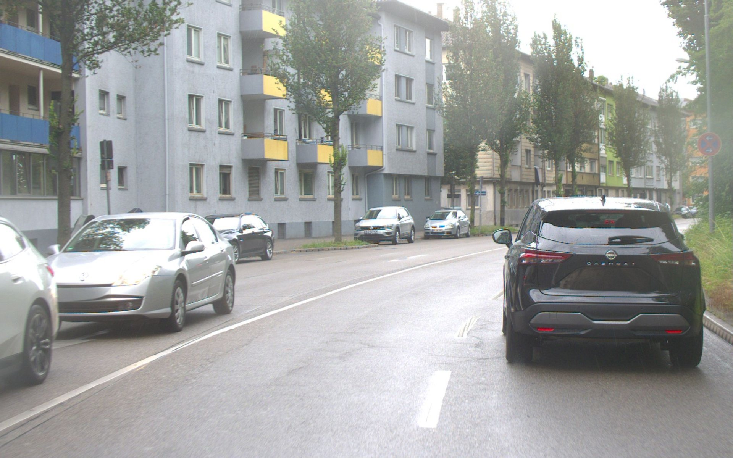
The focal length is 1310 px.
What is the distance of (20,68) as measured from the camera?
40.9 m

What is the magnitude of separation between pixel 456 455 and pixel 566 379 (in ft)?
10.8

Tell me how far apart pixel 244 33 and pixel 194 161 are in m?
7.22

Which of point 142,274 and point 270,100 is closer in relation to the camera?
point 142,274

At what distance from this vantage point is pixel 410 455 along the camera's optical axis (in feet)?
26.8

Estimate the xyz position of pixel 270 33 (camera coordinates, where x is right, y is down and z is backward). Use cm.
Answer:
(-404, -813, -5608)

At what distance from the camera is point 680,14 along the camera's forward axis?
61.3 m

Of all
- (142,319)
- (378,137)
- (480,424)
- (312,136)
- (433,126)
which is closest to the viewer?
(480,424)

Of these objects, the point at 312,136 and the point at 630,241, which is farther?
the point at 312,136

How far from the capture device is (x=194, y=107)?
5084cm

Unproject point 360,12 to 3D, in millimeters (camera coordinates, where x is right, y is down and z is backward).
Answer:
(-118, -8234, -51050)

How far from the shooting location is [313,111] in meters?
62.2

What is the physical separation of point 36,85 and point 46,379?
3361cm

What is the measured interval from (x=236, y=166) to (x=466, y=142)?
20930 mm

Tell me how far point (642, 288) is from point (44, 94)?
36.3 m

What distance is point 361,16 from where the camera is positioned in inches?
1995

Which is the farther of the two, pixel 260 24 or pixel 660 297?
pixel 260 24

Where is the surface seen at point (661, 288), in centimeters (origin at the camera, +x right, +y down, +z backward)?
(255, 55, -1121)

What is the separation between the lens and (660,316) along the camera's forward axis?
36.7 feet

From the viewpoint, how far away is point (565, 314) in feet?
37.2

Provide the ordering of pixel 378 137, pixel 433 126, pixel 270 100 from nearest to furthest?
pixel 270 100 → pixel 378 137 → pixel 433 126

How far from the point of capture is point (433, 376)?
39.4ft

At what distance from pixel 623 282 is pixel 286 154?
45765 mm
